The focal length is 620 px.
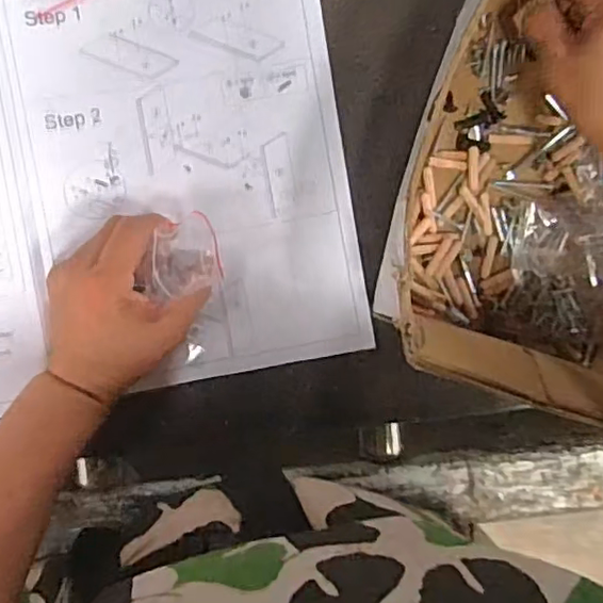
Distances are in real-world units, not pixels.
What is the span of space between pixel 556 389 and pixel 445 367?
0.225 ft

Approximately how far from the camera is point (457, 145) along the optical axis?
0.42m

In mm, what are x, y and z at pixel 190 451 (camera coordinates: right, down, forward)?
(-80, 99, 437)

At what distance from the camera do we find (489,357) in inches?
14.95

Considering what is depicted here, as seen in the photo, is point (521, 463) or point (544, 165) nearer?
point (544, 165)

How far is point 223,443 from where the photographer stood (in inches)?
17.03

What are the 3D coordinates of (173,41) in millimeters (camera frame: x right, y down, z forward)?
(-85, -173, 382)

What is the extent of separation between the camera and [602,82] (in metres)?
0.34

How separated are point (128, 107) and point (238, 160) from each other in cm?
8.0

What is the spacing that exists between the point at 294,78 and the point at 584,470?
0.35m

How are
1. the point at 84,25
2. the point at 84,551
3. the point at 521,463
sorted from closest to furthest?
the point at 84,25
the point at 84,551
the point at 521,463

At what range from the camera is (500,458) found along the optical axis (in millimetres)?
480

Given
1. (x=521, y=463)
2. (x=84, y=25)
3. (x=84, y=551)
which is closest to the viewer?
(x=84, y=25)

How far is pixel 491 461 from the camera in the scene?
0.48 m

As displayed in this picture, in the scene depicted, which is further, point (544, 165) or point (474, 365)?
point (544, 165)

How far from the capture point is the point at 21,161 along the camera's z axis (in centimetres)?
37.2

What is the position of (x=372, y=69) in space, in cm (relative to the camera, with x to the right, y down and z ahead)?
(4.6, -15.9, 41.2)

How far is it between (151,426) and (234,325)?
0.311 ft

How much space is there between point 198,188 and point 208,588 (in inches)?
9.61

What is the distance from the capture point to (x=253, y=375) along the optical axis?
429 millimetres

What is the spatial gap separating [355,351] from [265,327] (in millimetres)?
63

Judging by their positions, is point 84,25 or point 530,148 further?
point 530,148

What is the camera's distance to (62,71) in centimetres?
37.0
